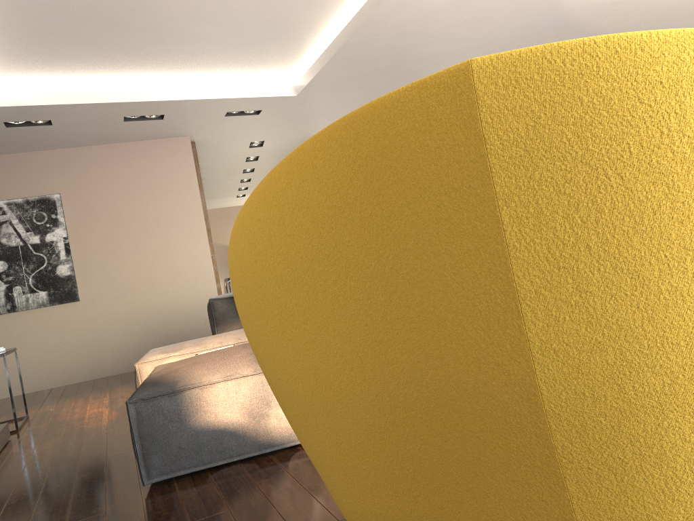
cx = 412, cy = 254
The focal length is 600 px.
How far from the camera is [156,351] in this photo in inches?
158

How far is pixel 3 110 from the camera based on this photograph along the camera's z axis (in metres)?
4.93

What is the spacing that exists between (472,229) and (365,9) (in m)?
4.01

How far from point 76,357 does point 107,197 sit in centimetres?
175

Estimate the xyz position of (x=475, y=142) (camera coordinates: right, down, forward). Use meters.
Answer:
(0.08, -0.14, 0.74)

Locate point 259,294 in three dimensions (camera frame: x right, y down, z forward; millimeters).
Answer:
(-274, 72, 1064)

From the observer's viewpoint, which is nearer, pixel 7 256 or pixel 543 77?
pixel 543 77

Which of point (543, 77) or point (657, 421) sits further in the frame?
point (657, 421)

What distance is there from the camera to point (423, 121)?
2.53 ft

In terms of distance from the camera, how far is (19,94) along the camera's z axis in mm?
4904

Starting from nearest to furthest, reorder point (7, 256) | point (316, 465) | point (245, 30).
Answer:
point (316, 465) → point (245, 30) → point (7, 256)

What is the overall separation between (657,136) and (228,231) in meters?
14.0

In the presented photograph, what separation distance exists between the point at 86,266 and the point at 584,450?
676 centimetres

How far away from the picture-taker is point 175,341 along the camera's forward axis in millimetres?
6673

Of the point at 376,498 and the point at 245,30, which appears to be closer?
the point at 376,498

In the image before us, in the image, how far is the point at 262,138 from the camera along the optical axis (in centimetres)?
759

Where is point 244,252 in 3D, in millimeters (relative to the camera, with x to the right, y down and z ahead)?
(-300, -5, 1062)

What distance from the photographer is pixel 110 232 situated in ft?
21.4

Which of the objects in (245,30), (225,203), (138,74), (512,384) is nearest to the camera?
(512,384)

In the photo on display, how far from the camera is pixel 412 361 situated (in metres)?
0.87

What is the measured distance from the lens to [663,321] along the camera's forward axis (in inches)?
28.9

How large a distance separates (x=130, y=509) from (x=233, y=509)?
1.59 feet

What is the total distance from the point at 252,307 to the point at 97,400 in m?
4.62
